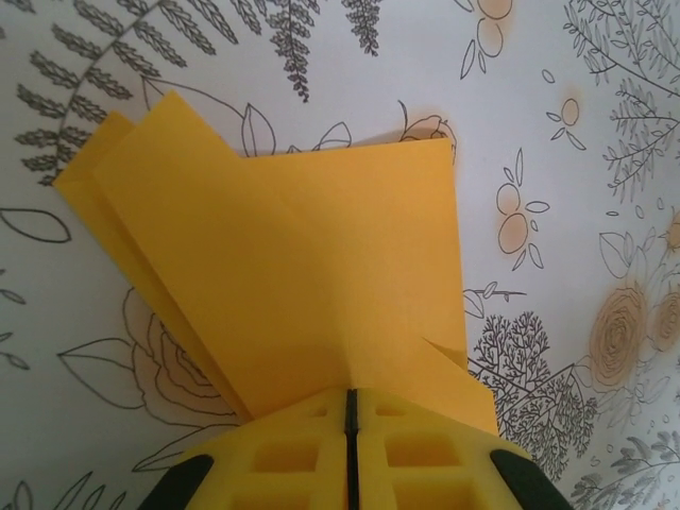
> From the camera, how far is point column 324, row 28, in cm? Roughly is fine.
8 cm.
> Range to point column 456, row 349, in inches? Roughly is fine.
4 in.
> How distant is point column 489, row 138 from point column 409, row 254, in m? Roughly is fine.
0.04 m.
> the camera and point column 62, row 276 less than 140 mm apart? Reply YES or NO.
YES.
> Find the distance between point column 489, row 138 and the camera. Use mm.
108 mm.
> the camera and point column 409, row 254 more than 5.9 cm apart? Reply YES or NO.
YES.
